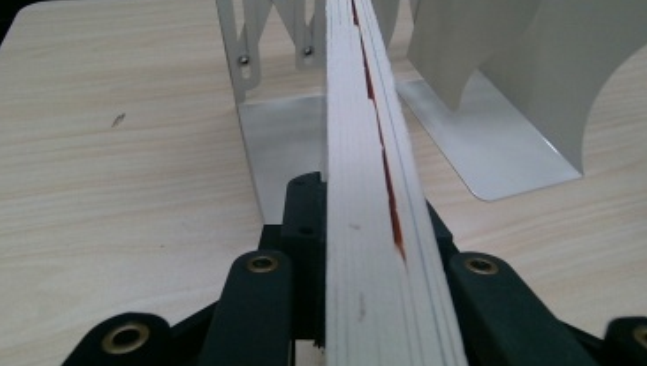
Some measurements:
Question: Which of these is closer to the viewer: pixel (x=181, y=315) or pixel (x=117, y=75)?
Answer: pixel (x=181, y=315)

Question: How far is pixel (x=181, y=315) located from the rack divider near (x=246, y=73)? In mm, please.
Answer: 182

Question: Pixel (x=646, y=200) from pixel (x=207, y=167), distance? In mm, please.
Answer: 295

Question: what depth is pixel (x=6, y=103) at
In mm, please.
Answer: 294

Question: What is the true 3D distance from pixel (x=117, y=75) to pixel (x=561, y=13)? In mm, please.
Answer: 344

Question: Tell me how far into the scene the rack divider near (x=246, y=73) sits, measured from the camera. In mm, please.
Answer: 291

Question: How much more distant than pixel (x=646, y=200) is pixel (x=586, y=137)? In mm, please.
Answer: 41

